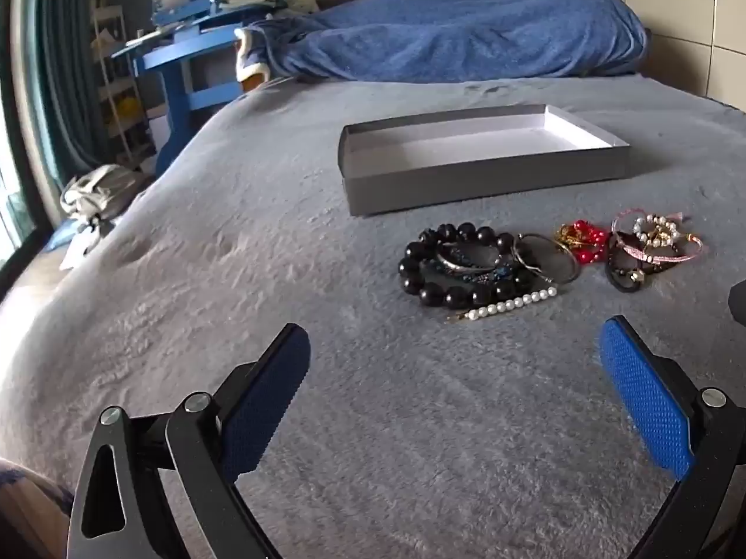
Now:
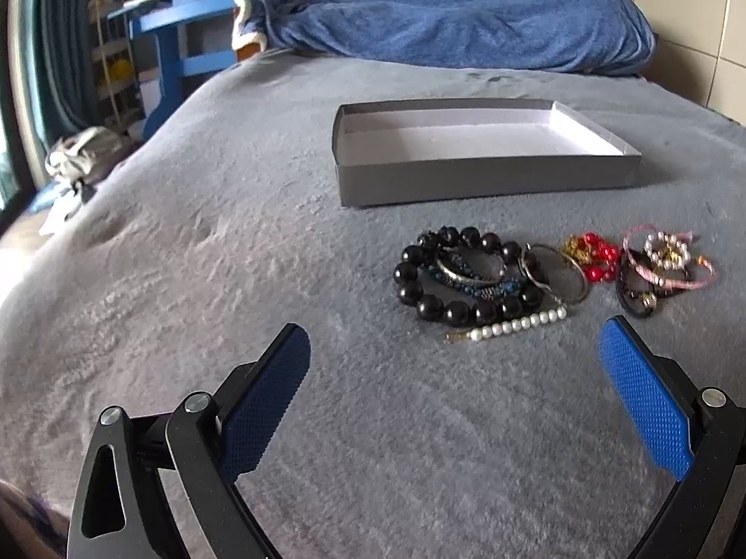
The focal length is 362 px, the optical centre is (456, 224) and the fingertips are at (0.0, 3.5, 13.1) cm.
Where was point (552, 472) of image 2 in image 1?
[543, 429]
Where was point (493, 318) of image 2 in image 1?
[488, 299]
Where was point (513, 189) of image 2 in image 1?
[508, 188]
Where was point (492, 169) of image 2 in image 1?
[486, 170]
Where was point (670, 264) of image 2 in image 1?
[659, 243]
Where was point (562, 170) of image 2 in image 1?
[555, 166]
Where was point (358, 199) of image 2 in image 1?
[366, 207]
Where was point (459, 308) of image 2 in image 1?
[457, 292]
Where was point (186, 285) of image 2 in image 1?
[212, 292]
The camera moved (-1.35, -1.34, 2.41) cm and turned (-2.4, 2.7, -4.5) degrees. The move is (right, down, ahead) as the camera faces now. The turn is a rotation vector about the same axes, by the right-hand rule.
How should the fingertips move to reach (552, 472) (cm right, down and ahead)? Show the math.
In image 1: (543, 429)
Lens distortion: too large to triangulate
Estimated depth ≈ 11.4 cm
Right of the camera ≈ 3.8 cm
Down from the camera ≈ 9.8 cm
Offset = (right, down, depth) - fingertips = (3.8, 9.8, 11.4) - (0.0, 3.5, 13.1) = (3.8, 6.3, -1.7) cm
Between the fingers? no
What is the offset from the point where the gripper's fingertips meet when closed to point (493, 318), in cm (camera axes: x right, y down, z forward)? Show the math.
In image 1: (488, 299)
Lens distortion: small
Without the rotation = (488, 299) rotated by (2.4, -2.7, 4.5) degrees = (465, 285)
Disparity in y = 285 - 318 = -33 px
Pixels from centre = 285 - 224 = 61 px
Depth = (focal length · move down - pixels from centre · move ahead) / disparity = (362 · (-1.34) - 61 · 2.41) / (-33) = (-485.08 - 147.01) / (-33) = -632.09 / (-33) = 19.2 cm
Right of the camera = (x - centre x) · depth / focal length = (493 - 456) · 19.2 / 362 = 2.0 cm
Down from the camera = (y - centre y) · depth / focal length = (318 - 224) · 19.2 / 362 = 5.0 cm
Offset = (right, down, depth) - fingertips = (2.0, 5.0, 19.2) - (0.0, 3.5, 13.1) = (2.0, 1.5, 6.1) cm
Between the fingers? no
